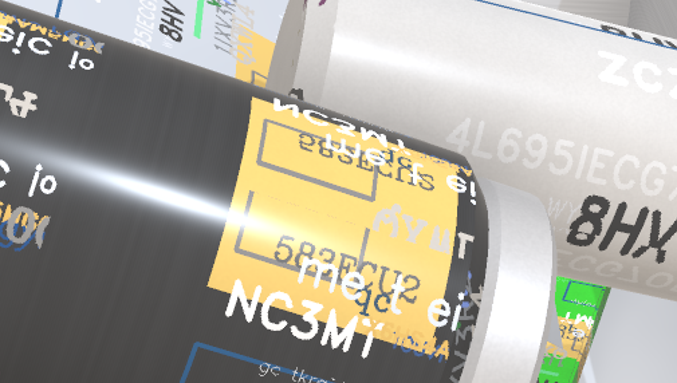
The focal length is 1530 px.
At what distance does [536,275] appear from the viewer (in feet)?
0.97

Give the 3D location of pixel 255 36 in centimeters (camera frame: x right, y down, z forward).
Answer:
(-2.4, -4.5, 44.4)

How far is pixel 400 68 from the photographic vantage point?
0.35m

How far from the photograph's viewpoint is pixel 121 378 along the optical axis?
27.8 centimetres

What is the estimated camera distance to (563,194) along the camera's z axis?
35.6 cm

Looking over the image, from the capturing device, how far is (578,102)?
1.161ft

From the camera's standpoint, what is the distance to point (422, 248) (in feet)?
0.94

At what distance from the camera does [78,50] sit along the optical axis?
28.9 centimetres

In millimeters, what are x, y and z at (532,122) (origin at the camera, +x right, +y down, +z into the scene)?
(45, -16, 351)

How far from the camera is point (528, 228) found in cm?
30.4

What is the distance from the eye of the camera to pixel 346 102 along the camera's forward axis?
1.127 feet
